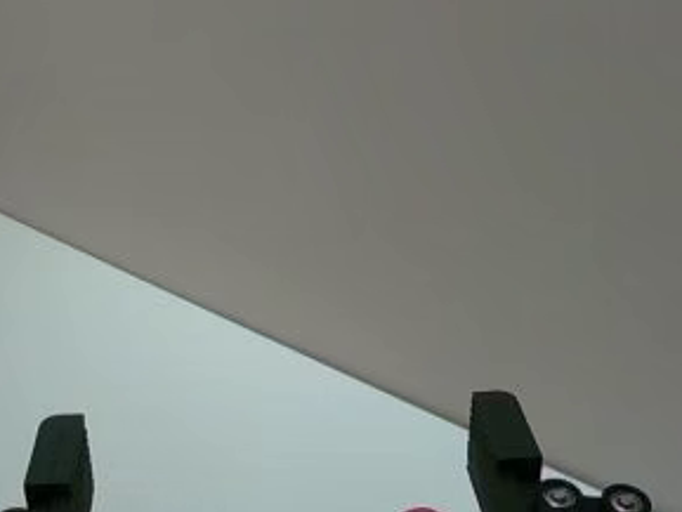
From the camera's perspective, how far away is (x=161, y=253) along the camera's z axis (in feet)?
2.121

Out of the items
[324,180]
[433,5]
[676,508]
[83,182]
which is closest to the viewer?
[433,5]

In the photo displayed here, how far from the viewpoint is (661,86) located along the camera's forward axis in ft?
1.089

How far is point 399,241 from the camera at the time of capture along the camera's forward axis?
0.473 m

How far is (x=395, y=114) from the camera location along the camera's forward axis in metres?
0.430

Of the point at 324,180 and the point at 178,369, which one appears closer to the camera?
the point at 324,180

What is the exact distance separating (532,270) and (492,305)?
0.119 feet

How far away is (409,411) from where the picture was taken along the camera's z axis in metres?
0.516

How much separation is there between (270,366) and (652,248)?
0.868 ft

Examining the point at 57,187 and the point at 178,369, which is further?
the point at 57,187

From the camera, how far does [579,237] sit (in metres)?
0.392

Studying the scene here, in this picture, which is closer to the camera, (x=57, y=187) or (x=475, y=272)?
(x=475, y=272)

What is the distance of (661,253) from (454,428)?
172 mm

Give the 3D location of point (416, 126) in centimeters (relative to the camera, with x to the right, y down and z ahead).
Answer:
(3.4, -6.0, 42.6)

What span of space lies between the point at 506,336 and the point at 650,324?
0.258 feet

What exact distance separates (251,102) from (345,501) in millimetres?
210

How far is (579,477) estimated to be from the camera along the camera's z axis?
0.462 meters

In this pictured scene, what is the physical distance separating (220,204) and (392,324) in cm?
13.5

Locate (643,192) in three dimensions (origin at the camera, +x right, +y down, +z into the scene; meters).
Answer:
(0.113, -0.025, 0.360)

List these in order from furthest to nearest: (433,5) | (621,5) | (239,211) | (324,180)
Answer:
1. (239,211)
2. (324,180)
3. (433,5)
4. (621,5)

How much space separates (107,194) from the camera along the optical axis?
66.1cm

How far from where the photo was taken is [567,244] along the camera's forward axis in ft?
1.307

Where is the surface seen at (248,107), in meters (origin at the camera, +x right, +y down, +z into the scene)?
(-0.051, -0.082, 0.503)
